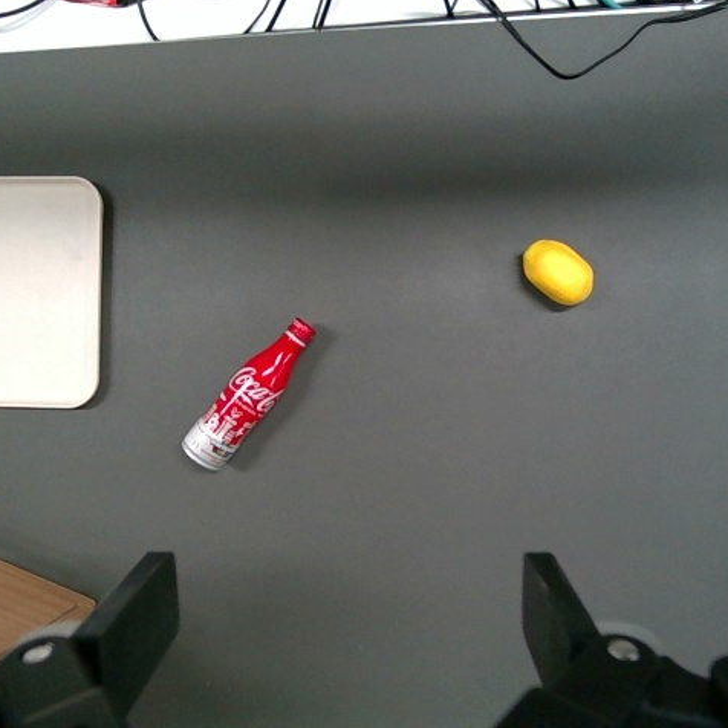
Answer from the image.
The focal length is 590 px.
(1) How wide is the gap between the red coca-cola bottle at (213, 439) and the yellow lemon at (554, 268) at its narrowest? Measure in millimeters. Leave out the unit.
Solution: 243
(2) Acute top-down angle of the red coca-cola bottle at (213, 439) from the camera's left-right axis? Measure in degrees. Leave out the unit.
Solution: 50
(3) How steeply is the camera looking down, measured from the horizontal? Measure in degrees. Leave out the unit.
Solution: 86
